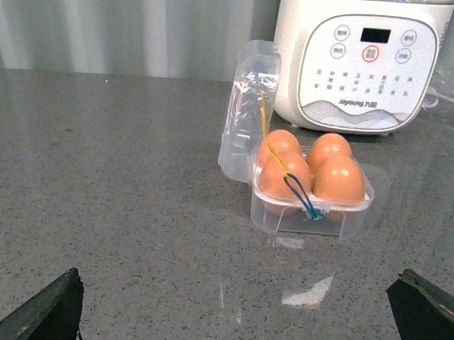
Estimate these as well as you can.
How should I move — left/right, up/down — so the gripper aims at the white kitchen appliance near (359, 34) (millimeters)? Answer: right: 169 millimeters; up: 23 millimeters
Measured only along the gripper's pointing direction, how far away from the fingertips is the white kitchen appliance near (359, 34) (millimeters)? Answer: about 385 millimeters
